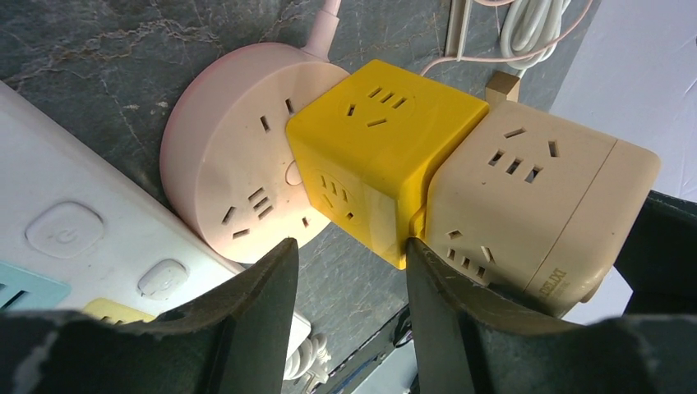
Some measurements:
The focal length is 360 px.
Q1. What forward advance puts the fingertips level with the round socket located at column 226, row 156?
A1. 1.4 centimeters

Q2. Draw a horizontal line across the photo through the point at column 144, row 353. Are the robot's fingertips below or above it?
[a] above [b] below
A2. [a] above

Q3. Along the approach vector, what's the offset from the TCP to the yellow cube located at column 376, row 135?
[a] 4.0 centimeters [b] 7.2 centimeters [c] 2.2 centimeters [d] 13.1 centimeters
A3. [c] 2.2 centimeters

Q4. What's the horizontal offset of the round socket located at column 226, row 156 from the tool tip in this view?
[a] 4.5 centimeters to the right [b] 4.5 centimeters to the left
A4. [b] 4.5 centimeters to the left

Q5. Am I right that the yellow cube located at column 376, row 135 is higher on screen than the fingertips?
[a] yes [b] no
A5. [a] yes

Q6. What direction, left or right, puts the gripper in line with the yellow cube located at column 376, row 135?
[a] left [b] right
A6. [b] right

